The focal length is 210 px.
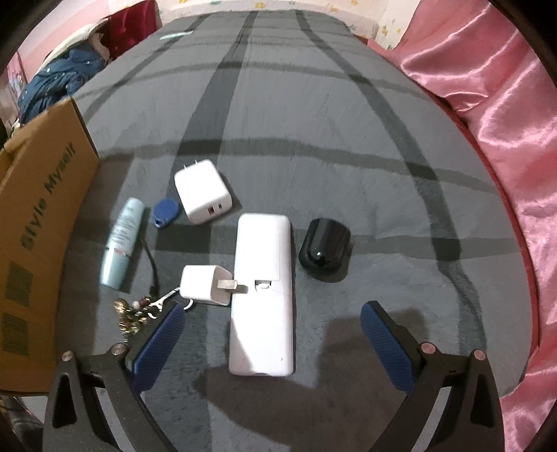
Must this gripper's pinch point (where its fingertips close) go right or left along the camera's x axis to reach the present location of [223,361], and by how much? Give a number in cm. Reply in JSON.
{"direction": "left", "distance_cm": 3.9}

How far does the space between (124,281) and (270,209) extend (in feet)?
0.498

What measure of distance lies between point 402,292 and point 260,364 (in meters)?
0.139

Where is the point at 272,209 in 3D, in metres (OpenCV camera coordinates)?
(-0.003, -0.029, 0.196)

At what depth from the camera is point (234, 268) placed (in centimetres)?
17.2

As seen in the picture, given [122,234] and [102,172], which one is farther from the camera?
[102,172]

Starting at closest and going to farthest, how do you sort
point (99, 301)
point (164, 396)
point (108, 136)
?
point (164, 396) < point (99, 301) < point (108, 136)

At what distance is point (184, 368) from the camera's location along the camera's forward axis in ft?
0.428

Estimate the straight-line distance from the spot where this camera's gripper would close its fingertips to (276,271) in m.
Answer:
0.034

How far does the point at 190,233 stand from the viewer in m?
0.181

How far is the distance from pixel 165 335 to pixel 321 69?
548 mm

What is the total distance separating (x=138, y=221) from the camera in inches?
6.73

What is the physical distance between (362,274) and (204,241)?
0.466 feet

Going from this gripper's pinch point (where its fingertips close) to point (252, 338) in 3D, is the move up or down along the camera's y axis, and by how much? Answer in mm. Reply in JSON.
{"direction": "down", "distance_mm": 32}

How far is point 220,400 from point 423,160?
0.376 m

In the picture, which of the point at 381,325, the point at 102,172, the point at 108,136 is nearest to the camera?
the point at 381,325

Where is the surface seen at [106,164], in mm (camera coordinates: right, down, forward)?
(-223, -102, 205)

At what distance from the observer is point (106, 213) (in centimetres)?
17.8

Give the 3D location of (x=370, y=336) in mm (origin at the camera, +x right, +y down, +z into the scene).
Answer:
(49, 49, 95)

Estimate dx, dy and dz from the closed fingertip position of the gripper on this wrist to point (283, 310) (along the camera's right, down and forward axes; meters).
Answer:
(0.005, 0.014, 0.020)

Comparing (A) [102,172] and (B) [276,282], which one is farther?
(A) [102,172]

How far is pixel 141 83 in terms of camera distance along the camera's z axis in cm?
30.8

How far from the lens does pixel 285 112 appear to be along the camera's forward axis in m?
0.266

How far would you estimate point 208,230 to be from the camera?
0.184m

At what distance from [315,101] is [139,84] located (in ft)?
1.275

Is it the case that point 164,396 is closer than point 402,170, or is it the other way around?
point 164,396

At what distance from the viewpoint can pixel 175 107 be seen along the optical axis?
0.261 metres
